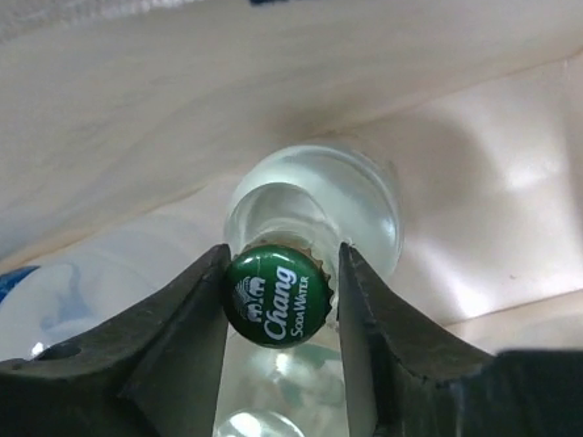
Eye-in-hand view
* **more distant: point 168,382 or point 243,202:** Point 243,202
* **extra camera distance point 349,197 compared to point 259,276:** 5 cm
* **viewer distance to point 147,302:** 10 cm
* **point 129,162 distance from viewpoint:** 15 cm
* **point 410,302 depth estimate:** 29 cm
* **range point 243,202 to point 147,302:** 8 cm
